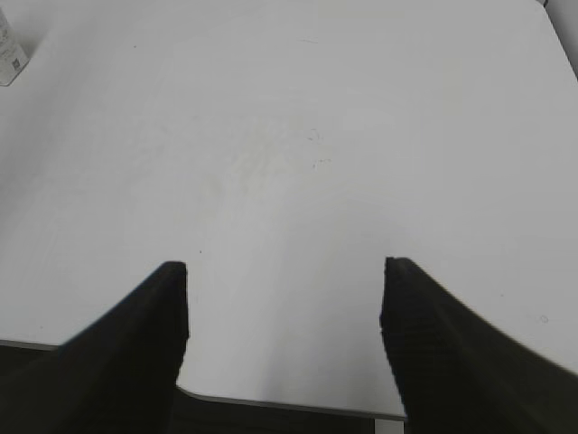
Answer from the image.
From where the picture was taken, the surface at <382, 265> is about fifteen inches away.
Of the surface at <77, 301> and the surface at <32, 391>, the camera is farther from the surface at <77, 301>.
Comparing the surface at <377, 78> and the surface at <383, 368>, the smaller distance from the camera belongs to the surface at <383, 368>.
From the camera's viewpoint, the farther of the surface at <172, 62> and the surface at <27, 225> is the surface at <172, 62>.
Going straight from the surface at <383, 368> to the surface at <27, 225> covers thirteen inches.
